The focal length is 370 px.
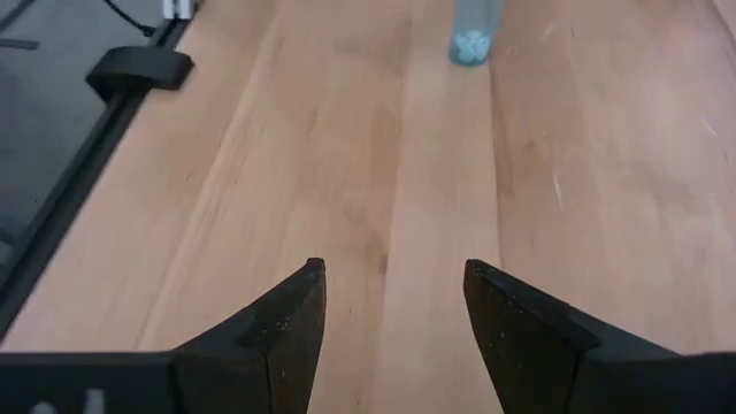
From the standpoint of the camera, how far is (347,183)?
0.571 feet

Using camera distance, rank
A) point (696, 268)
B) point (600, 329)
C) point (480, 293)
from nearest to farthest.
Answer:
point (600, 329) → point (480, 293) → point (696, 268)

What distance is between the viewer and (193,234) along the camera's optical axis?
16.5 centimetres

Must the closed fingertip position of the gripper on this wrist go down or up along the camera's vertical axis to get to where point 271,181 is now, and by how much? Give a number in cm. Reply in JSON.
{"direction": "up", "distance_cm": 3.1}

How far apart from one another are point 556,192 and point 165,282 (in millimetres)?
172

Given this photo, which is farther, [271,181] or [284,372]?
[271,181]

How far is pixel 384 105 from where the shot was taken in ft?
0.649

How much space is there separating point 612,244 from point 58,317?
226 millimetres

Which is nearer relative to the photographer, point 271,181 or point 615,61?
point 271,181

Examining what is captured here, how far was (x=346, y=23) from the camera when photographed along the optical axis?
0.774ft

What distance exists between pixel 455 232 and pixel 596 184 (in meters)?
0.068

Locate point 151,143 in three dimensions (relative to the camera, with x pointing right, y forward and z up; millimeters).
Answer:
(-112, 194, 34)

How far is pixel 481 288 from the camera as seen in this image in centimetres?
9.4

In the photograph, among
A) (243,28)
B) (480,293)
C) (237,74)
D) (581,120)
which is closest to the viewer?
(480,293)

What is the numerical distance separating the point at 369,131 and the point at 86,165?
14.6 centimetres

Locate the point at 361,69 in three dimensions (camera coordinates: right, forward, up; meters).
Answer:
(-0.002, 0.213, 0.079)

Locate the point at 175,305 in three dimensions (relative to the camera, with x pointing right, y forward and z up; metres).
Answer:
(-0.076, 0.149, -0.039)

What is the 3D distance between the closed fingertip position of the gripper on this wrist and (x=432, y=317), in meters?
0.042

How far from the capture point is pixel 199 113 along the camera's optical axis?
203 mm

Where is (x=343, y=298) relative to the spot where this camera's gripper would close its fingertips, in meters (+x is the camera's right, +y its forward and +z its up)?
(-0.019, 0.038, -0.017)

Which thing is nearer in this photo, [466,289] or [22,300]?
[466,289]

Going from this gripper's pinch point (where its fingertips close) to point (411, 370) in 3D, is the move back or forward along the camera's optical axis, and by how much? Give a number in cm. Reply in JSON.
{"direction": "forward", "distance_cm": 2.3}

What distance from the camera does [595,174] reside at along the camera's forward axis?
0.168 meters

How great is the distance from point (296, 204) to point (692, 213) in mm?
170

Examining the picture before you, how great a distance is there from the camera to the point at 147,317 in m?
0.147

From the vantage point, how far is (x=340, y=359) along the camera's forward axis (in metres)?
0.135

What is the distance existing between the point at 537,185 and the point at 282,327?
140 mm
